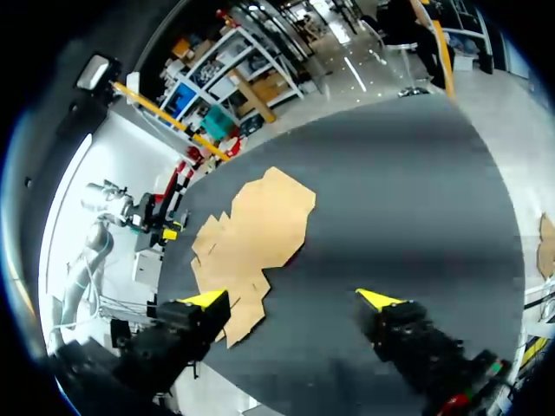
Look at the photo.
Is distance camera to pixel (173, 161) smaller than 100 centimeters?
no
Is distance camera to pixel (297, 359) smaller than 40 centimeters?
yes
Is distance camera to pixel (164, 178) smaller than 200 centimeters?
yes
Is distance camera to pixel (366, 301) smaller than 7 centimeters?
no
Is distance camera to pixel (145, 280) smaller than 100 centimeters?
no
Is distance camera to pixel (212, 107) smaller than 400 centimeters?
yes
